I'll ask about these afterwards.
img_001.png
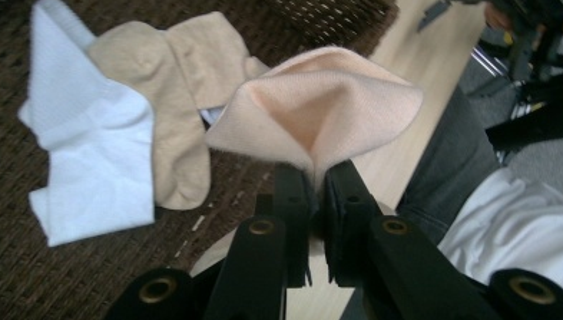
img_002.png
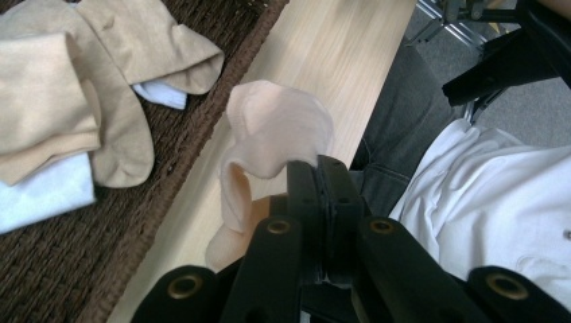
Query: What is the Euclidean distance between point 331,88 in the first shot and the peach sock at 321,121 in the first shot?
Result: 1.2 centimetres
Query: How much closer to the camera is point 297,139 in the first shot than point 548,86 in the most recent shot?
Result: 136.1 centimetres
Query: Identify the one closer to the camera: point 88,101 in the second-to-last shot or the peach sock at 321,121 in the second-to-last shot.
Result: The peach sock at 321,121 in the second-to-last shot
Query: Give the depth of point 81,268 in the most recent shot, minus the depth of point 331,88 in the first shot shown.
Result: 15.9 centimetres
